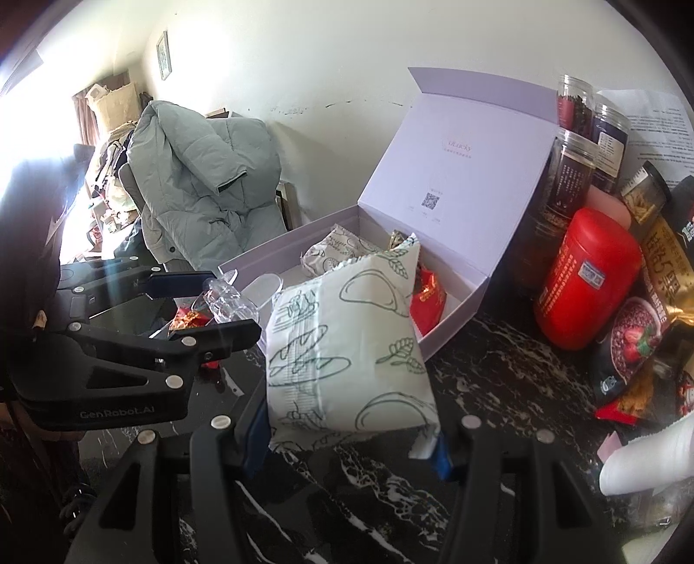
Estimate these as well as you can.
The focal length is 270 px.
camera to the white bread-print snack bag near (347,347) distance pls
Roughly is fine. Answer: Approximately 86mm.
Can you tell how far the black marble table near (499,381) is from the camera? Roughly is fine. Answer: It's about 235mm away.
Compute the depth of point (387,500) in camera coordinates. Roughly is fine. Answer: I'd estimate 170mm.
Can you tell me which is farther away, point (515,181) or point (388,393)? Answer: Point (515,181) is further.
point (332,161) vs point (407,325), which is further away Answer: Farther: point (332,161)
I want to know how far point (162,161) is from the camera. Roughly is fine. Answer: The camera is 541mm from point (162,161).
